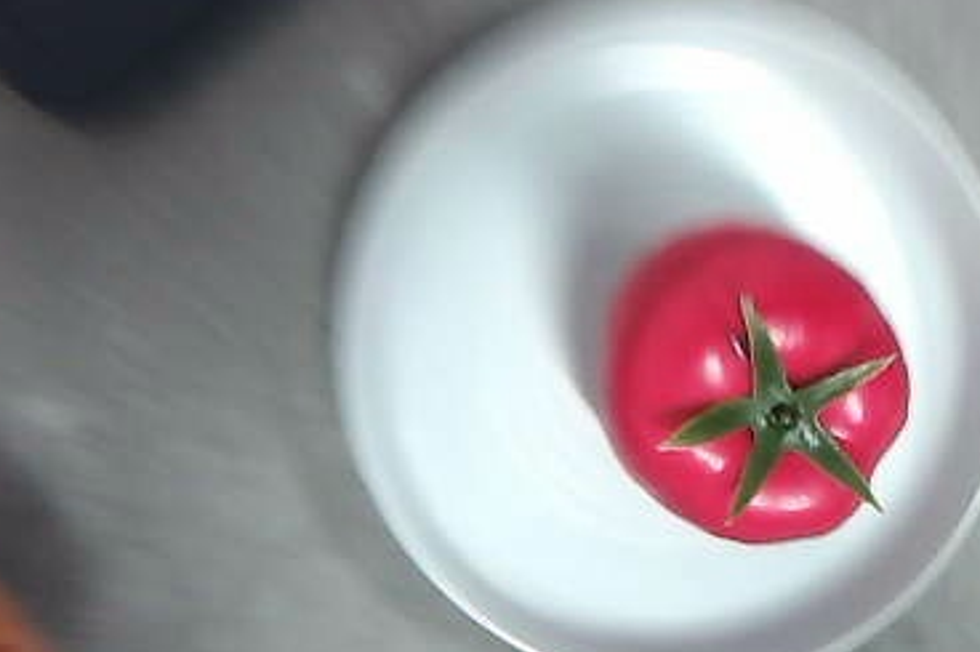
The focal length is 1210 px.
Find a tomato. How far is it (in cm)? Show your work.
Pixel: (757, 376)
Edge pixels: (758, 227), (758, 541)
Size in the image = 541 - 227 = 314 px
Actual size ≈ 7.6 cm
Depth = focal length * actual size / size in the image = 1210 * 7.6 / 314 = 29.3 cm
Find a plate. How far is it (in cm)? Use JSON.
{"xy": [635, 115], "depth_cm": 33.6}
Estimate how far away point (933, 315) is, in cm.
34.4
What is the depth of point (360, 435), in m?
0.324
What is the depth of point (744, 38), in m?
0.328
